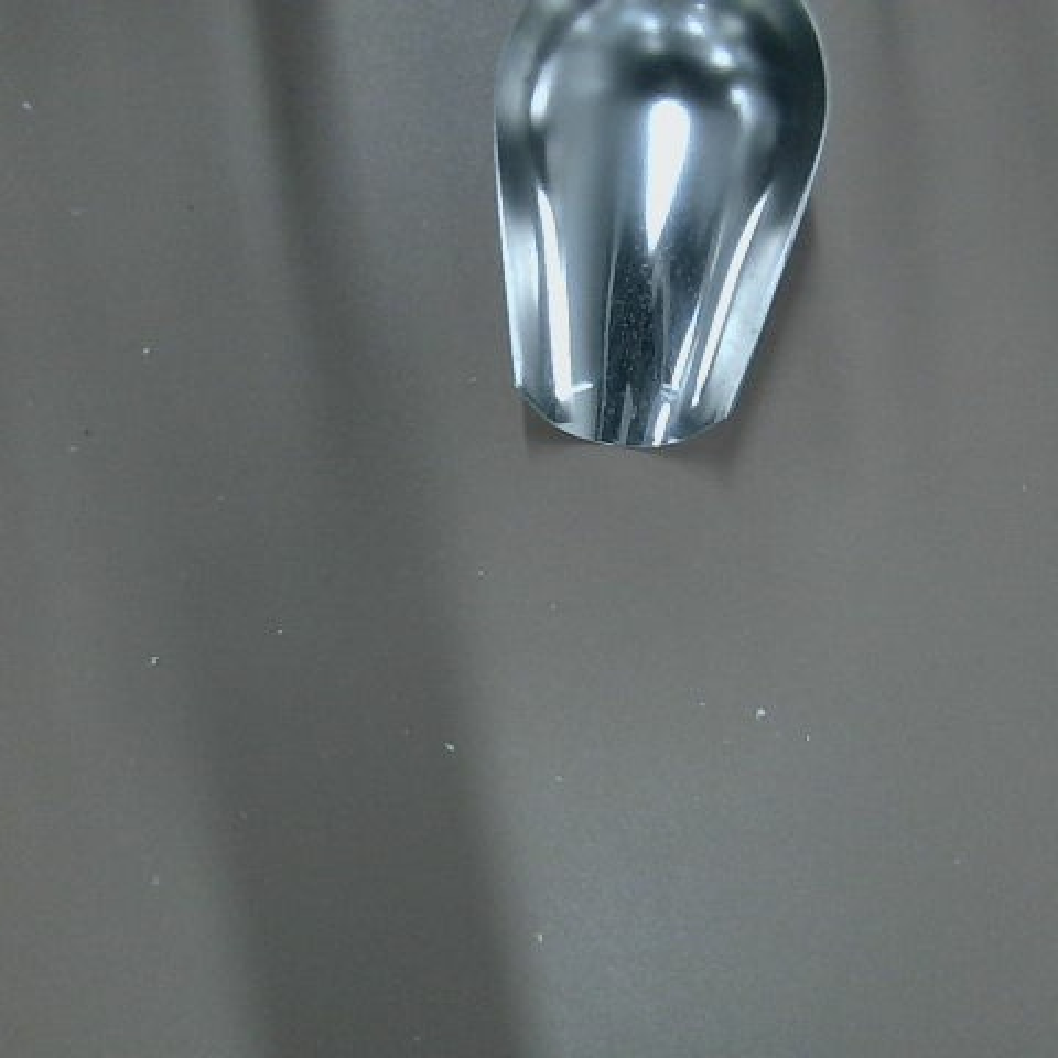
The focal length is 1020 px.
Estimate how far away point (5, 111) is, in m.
0.336
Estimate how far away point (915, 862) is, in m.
0.328
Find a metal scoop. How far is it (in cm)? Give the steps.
Pixel: (660, 122)
Endpoints: (501, 223), (799, 223)
Apparent size = 799 - 501 = 298 px
Physical size ~ 8.8 cm
Distance from the camera = focal length * physical size / apparent size = 1020 * 8.8 / 298 = 30.1 cm
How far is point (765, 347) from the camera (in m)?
0.329
